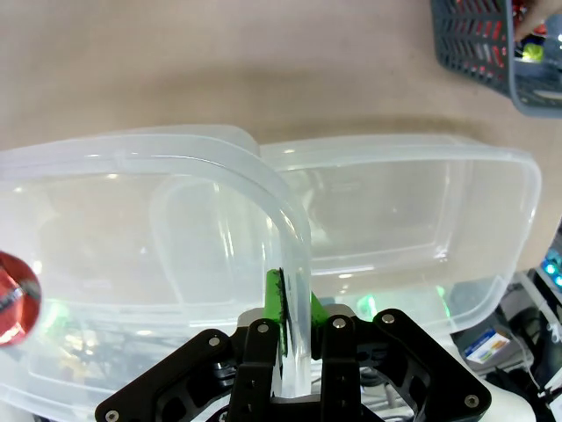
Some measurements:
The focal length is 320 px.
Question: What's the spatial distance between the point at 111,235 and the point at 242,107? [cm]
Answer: The actual distance between the point at 111,235 and the point at 242,107 is close to 19.7 cm.

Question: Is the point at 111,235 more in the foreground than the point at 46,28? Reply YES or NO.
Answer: NO

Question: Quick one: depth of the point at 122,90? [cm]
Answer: The z-distance from the camera to the point at 122,90 is 25.8 cm.

